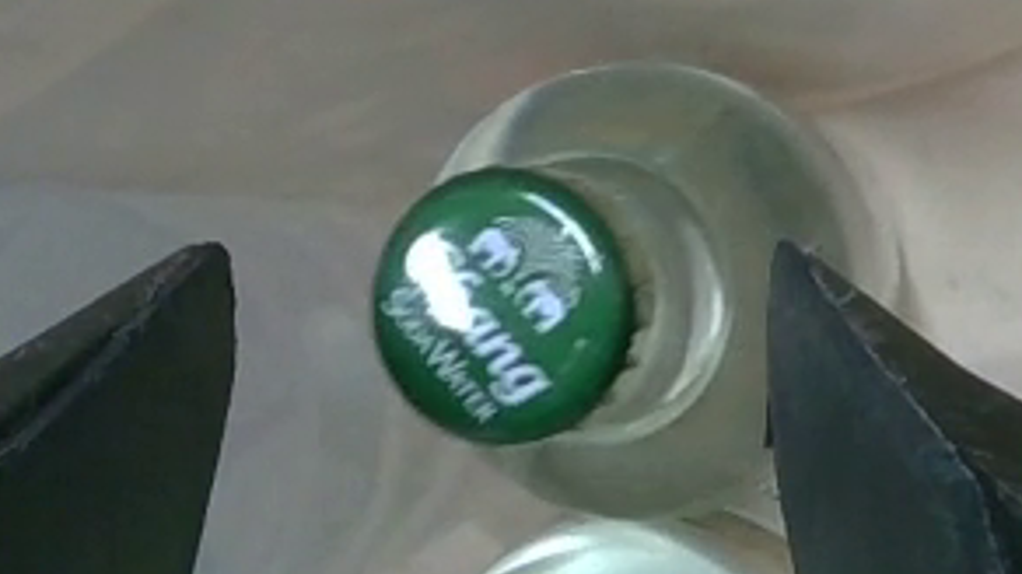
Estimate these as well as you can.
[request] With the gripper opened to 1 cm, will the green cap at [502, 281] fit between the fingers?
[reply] no
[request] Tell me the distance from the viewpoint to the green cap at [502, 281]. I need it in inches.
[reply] approx. 5 in
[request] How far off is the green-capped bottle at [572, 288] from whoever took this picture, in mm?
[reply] approx. 131 mm
